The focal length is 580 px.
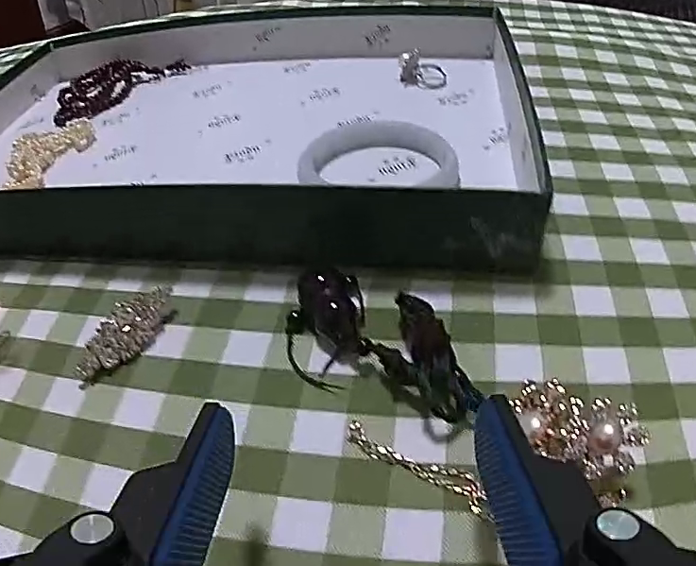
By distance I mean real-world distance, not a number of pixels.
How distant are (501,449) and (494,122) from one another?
0.736 feet

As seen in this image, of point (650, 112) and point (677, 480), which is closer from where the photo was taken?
point (677, 480)

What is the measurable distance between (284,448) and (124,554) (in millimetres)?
88

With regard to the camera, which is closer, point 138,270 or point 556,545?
point 556,545

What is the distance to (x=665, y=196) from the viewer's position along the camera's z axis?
0.763 feet

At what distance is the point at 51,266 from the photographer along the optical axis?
0.225 meters

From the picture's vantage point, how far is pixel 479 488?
14.3 cm

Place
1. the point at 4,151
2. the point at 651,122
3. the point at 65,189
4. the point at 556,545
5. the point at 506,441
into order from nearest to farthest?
the point at 556,545 < the point at 506,441 < the point at 65,189 < the point at 651,122 < the point at 4,151

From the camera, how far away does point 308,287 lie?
0.188 meters

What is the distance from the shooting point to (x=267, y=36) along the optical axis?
35.8 centimetres

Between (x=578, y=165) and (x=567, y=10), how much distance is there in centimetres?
32.9

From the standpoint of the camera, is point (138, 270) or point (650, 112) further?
point (650, 112)

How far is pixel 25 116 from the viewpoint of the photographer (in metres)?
0.351

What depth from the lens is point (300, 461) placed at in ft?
0.506

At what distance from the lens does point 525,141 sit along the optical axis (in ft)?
0.749

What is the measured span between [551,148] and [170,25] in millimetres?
268

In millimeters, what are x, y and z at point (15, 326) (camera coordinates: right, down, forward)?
(-131, 18, 201)

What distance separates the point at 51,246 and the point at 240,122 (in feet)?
0.414

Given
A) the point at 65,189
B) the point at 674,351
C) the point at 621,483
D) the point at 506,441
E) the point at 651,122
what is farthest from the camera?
the point at 651,122

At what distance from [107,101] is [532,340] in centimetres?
30.1

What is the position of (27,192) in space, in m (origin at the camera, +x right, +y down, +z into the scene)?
(-0.128, -0.036, 0.204)

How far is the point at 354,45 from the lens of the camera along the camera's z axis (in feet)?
1.160

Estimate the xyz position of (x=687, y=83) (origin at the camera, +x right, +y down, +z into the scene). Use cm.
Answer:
(22.7, -13.3, 32.3)
